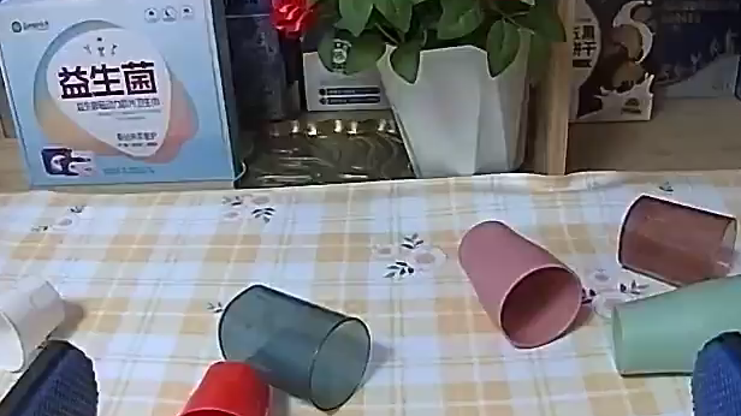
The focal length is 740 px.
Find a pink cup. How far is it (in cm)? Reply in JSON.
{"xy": [504, 266], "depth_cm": 55.0}
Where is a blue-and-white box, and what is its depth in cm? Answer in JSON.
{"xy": [117, 76], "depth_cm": 80.9}
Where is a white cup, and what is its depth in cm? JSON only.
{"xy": [17, 320], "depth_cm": 51.8}
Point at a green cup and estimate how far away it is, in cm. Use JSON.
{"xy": [665, 331], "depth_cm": 48.9}
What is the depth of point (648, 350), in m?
0.49
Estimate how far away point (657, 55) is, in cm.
100.5
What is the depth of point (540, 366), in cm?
53.6
